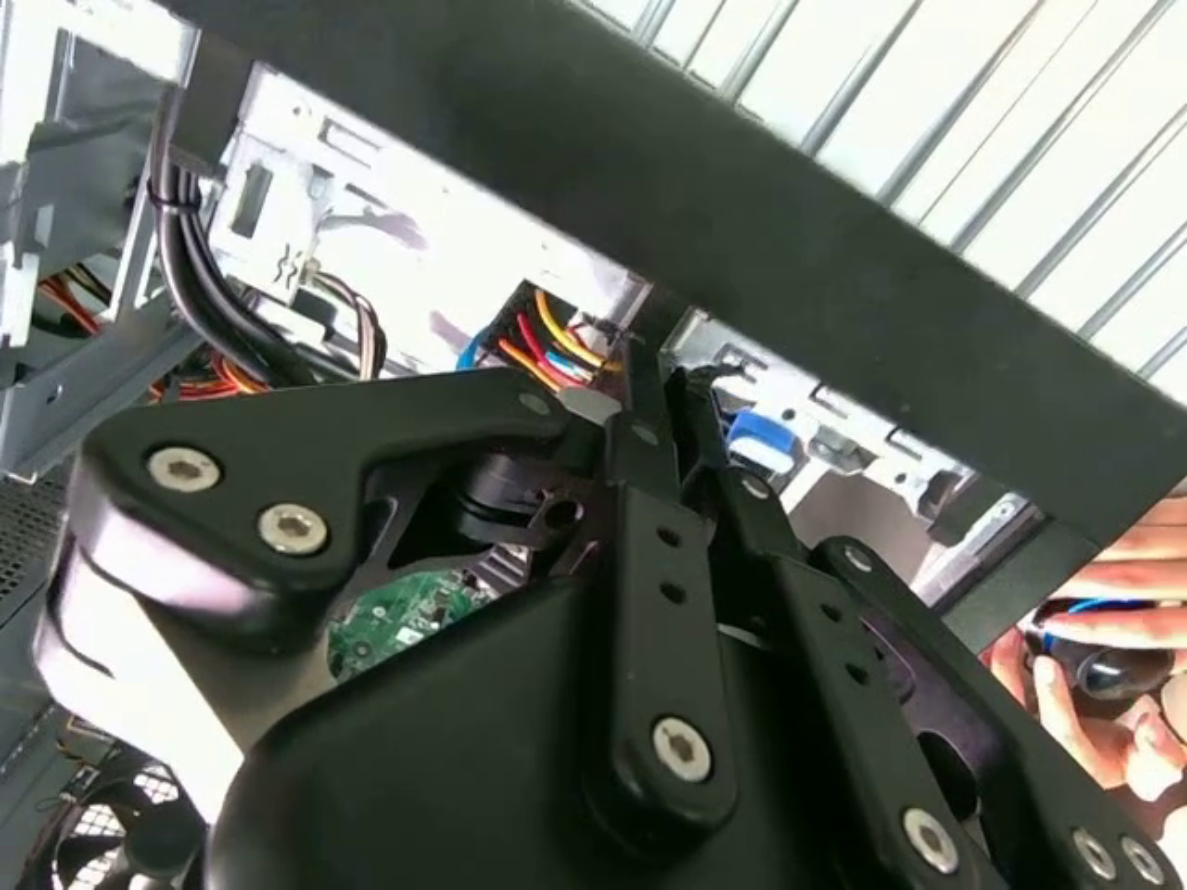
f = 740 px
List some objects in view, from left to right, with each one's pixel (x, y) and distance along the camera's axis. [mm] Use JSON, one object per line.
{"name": "black computer fan", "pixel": [158, 846], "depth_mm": 347}
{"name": "black cable bundle", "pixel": [199, 292], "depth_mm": 201}
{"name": "green circuit board", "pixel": [382, 623], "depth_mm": 411}
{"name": "metal wire rack", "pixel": [1041, 143], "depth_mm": 294}

